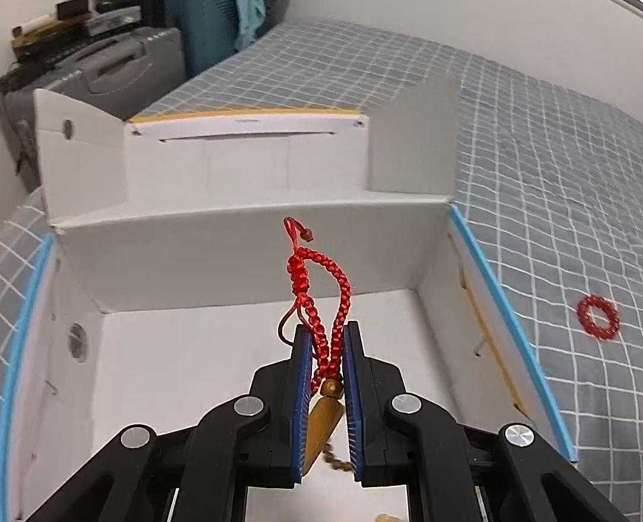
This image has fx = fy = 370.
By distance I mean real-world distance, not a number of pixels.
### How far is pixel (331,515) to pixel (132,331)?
24.0 cm

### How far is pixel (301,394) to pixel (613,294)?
53.0 cm

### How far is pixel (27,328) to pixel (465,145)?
72.7 cm

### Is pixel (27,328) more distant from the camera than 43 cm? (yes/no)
no

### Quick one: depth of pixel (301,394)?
8.5 cm

